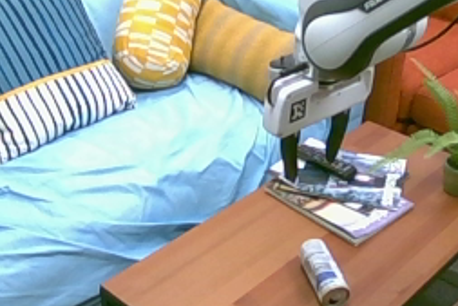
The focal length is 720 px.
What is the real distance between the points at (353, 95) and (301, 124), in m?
0.11
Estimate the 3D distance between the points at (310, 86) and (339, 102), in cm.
8.2
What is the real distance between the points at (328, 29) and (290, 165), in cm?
28.9
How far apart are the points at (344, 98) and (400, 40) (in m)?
0.20
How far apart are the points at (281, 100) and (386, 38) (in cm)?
20.8
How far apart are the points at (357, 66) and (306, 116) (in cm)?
19.6
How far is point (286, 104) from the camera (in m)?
0.98
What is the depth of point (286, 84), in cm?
98.1
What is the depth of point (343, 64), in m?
0.84
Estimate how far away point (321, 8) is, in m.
0.84
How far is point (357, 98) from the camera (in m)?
1.09
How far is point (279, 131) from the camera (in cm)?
99.6
